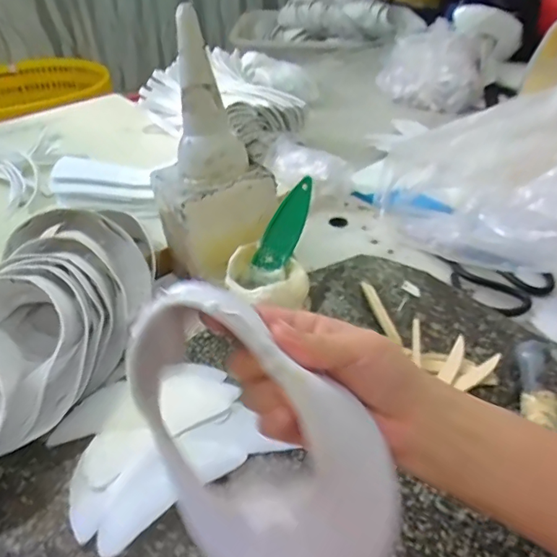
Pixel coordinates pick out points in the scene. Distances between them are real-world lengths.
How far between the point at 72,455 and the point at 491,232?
1.456 ft

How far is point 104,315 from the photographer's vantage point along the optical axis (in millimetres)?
438

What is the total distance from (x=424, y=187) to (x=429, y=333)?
27.1 cm

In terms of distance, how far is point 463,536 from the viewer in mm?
331

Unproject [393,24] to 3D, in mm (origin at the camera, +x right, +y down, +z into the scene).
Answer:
(399, -884, 1725)

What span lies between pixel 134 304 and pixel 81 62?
5.807ft

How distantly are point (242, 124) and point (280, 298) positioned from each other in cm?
42.0

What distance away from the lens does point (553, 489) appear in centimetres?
25.3

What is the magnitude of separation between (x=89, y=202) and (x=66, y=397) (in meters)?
0.329

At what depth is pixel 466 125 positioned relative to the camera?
0.595m

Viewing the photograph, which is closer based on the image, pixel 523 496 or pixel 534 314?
pixel 523 496

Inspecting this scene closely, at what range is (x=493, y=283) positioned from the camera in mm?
542

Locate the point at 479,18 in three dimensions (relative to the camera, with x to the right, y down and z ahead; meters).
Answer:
(0.424, -0.550, 1.047)

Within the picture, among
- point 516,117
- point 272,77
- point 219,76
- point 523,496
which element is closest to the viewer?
point 523,496

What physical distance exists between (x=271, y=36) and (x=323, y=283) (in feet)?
5.049

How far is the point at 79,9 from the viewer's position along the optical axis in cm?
198.1

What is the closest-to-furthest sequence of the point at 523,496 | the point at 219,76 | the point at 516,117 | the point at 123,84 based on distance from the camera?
the point at 523,496, the point at 516,117, the point at 219,76, the point at 123,84

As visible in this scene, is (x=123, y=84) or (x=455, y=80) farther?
(x=123, y=84)

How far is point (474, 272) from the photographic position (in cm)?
55.0

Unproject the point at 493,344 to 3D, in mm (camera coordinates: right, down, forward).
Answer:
(201, 62, 464)

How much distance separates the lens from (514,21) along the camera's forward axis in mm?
1049

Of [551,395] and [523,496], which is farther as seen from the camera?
[551,395]

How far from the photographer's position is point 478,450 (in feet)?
0.830
